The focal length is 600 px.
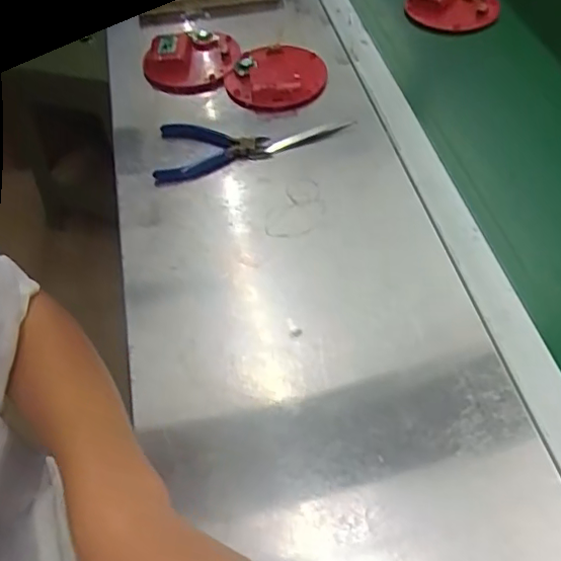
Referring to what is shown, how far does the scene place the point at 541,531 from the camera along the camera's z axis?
0.40 metres

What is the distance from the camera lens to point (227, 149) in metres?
0.64

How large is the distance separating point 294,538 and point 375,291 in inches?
9.15

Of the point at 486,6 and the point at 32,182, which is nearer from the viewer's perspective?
the point at 486,6

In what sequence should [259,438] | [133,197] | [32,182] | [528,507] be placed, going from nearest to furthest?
[528,507] < [259,438] < [133,197] < [32,182]

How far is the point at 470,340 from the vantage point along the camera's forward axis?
19.96 inches

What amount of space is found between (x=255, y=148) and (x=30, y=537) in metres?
0.41

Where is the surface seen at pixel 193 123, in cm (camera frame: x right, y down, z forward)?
(-9.7, -17.7, 67.1)

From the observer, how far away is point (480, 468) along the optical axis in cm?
42.8

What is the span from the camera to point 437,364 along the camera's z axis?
1.622 feet

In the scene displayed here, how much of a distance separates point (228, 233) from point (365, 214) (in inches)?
5.55

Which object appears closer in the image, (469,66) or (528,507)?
(528,507)

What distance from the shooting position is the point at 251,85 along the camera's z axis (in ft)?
2.24

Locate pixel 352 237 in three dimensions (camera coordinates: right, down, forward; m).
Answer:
(0.070, -0.042, 0.580)

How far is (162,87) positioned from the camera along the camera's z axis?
721 millimetres

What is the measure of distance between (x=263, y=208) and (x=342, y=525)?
0.992 ft

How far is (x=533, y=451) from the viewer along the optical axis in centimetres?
43.2

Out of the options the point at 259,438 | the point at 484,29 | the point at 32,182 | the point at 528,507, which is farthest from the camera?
the point at 32,182

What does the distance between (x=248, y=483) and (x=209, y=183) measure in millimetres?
305

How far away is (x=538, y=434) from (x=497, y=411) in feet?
0.11

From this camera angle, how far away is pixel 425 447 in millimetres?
441

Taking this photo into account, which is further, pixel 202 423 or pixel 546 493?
pixel 202 423

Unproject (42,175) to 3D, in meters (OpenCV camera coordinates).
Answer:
(-0.563, -0.247, 1.408)
